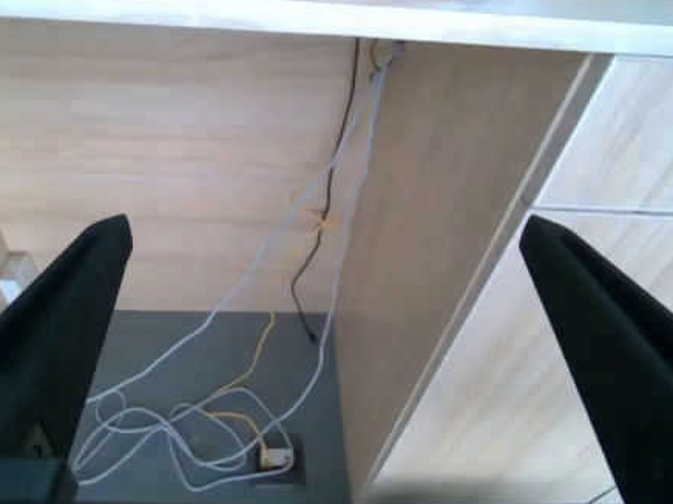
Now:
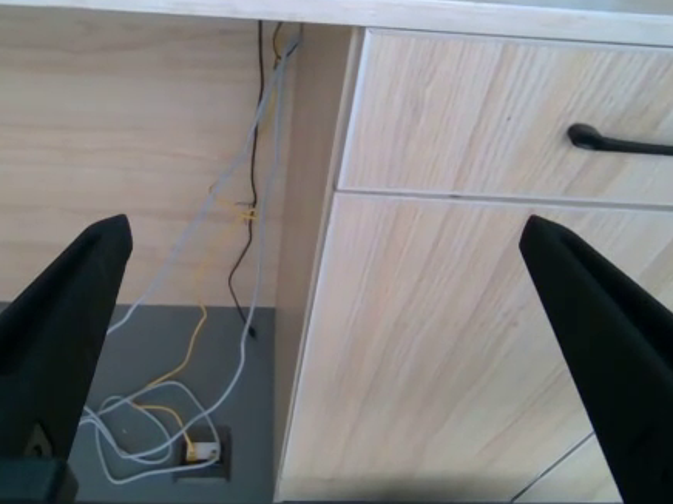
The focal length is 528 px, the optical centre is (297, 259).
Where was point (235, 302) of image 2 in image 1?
[298, 308]
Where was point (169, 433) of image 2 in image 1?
[241, 440]
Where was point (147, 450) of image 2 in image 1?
[223, 458]
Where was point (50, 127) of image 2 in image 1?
[134, 137]
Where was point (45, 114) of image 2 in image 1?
[131, 125]
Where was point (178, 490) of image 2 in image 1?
[254, 496]
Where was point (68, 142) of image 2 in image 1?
[150, 152]
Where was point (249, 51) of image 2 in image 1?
[342, 61]
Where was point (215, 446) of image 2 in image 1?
[288, 452]
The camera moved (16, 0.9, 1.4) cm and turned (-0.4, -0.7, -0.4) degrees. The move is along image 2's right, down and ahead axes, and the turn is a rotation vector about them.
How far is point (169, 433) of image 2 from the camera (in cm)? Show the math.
In image 1: (241, 440)
Lens distortion: small
With the camera's turn undone = (241, 440) rotated by (0.4, 0.7, 0.4) degrees = (246, 435)
Parallax in x = 246 - 169 = 77 px
Pixels from centre = 246 - 297 = -51 px
Depth = (focal length × move right - pixels from centre × move ahead) / parallax = (528 × 16 - (-51) × 1.4) / 77 = (8448 - (-71.4)) / 77 = 8519.4 / 77 = 110.6 cm
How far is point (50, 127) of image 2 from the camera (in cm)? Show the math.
In image 1: (134, 137)
Lens distortion: small
With the camera's turn undone = (134, 137) rotated by (0.4, 0.7, 0.4) degrees = (142, 132)
Parallax in x = 142 - 50 = 92 px
Pixels from centre = 142 - 297 = -155 px
Depth = (focal length × move right - pixels from centre × move ahead) / parallax = (528 × 16 - (-155) × 1.4) / 92 = (8448 - (-217)) / 92 = 8665 / 92 = 94.2 cm
